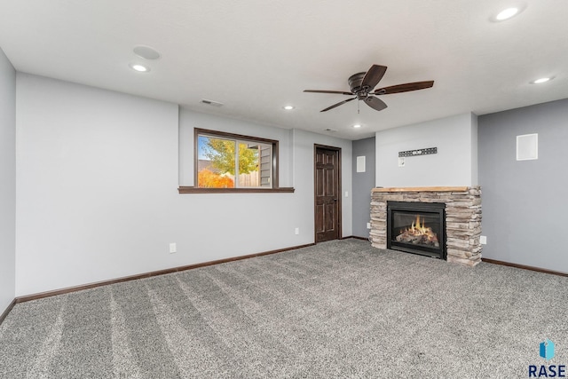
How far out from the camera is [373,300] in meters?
2.68

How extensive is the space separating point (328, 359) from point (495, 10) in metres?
2.65

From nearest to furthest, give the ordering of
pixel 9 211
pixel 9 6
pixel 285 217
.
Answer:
pixel 9 6, pixel 9 211, pixel 285 217

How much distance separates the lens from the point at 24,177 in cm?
269

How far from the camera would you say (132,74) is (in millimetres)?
2750

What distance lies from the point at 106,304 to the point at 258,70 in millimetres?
2835

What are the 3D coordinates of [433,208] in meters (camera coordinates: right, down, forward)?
(2.55, 0.32, 4.39)

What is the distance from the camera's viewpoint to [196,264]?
387 cm

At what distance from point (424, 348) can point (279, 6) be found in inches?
103

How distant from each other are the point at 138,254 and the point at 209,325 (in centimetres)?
178

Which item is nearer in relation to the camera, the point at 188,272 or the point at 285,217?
the point at 188,272

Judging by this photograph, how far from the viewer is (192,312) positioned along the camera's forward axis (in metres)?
2.41

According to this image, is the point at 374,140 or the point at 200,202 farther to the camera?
the point at 374,140

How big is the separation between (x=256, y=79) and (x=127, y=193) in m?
2.17

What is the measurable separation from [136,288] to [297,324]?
201 cm

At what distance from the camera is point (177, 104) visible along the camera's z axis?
12.2 feet

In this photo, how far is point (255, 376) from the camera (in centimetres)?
158

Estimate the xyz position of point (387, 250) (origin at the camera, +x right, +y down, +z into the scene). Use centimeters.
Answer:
(197, 116, 489)

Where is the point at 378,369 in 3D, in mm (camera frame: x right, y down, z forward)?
(605, 1153, 1646)

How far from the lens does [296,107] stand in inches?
152

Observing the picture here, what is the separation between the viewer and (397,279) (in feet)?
10.9

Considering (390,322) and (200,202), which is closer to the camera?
(390,322)

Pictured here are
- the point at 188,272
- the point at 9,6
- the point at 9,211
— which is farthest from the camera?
the point at 188,272
